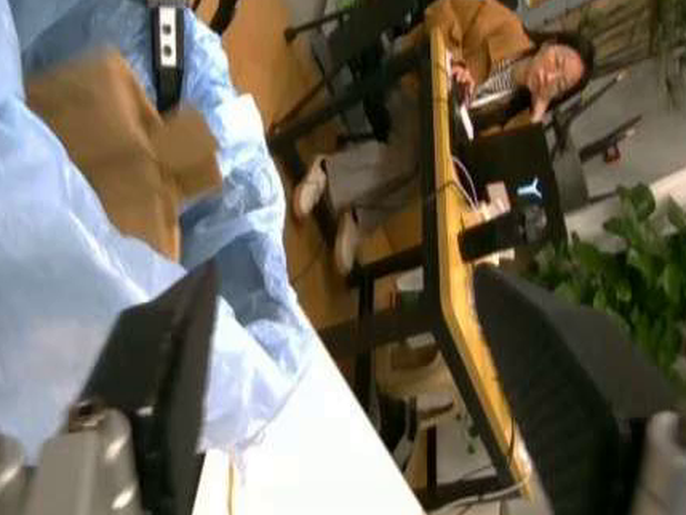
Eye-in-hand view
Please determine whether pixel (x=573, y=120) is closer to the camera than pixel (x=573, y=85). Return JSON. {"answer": false}
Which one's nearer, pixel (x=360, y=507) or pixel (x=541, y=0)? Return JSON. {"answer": "pixel (x=360, y=507)"}
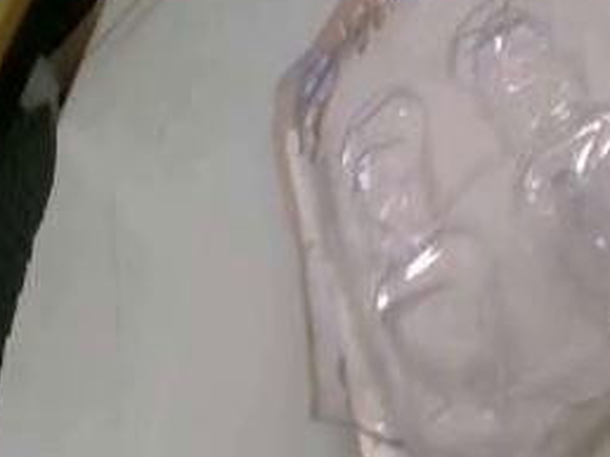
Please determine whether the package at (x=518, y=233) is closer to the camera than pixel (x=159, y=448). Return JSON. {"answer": true}
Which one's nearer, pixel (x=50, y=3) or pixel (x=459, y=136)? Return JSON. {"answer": "pixel (x=459, y=136)"}
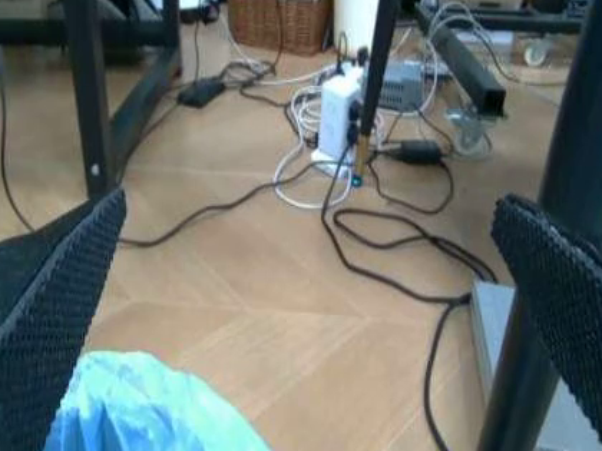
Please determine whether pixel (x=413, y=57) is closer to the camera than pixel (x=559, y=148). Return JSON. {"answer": false}
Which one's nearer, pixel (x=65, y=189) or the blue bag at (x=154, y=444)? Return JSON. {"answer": "blue bag at (x=154, y=444)"}
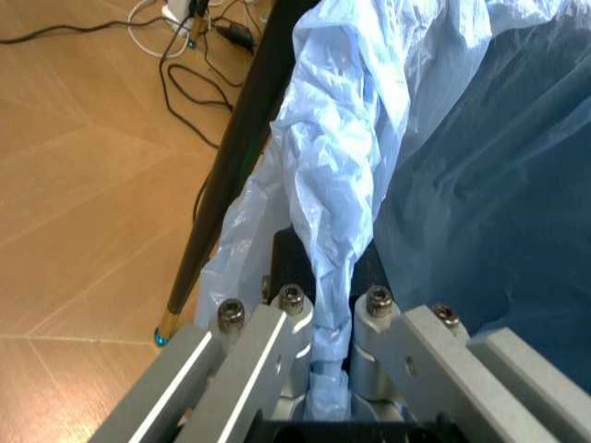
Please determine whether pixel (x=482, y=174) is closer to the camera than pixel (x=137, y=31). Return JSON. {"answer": true}
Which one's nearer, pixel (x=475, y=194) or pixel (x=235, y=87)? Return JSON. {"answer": "pixel (x=475, y=194)"}
